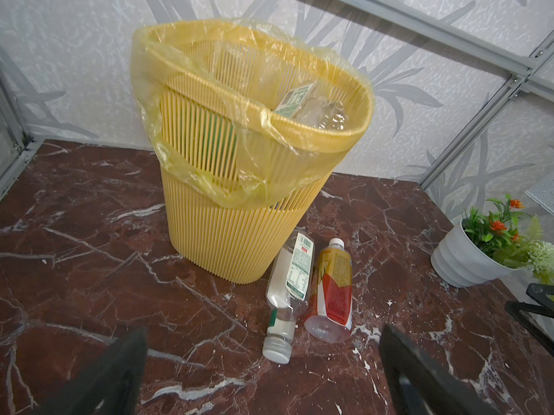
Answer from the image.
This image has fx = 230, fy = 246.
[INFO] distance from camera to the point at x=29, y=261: 320 millimetres
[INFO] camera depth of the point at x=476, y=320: 536 millimetres
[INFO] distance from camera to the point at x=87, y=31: 403 millimetres
